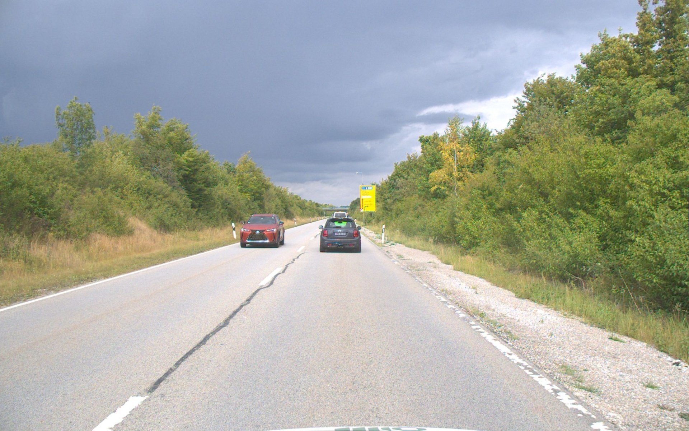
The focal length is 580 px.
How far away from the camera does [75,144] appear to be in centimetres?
2829

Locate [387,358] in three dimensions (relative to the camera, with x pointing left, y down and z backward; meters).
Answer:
(-0.40, 1.48, -6.15)

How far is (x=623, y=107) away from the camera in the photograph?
16772 mm

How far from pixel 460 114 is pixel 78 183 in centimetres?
2265

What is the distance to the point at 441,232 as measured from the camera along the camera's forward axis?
103 ft

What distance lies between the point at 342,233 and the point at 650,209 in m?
13.9

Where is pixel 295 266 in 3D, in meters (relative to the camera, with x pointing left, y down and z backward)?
(1.58, 1.51, -16.90)

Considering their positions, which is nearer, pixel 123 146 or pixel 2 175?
pixel 2 175

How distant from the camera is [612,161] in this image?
1453cm

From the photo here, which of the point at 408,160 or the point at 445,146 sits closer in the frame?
the point at 445,146

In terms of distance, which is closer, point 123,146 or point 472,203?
point 472,203

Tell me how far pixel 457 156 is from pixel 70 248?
944 inches

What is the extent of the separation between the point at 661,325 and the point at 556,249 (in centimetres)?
608

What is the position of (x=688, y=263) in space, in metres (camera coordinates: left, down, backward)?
(-5.04, 0.72, -8.62)

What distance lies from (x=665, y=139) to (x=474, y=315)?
6467 millimetres

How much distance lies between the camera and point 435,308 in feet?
31.1

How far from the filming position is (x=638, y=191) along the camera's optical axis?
11009 mm

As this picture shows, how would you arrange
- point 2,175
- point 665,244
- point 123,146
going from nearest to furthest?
point 665,244 → point 2,175 → point 123,146

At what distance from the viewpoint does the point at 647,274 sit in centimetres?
982

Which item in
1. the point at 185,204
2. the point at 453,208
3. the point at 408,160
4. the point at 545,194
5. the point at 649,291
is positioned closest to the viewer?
the point at 649,291

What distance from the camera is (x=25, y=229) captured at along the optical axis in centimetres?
1894

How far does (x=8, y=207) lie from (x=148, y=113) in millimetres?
19357

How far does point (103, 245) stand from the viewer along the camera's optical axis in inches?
870
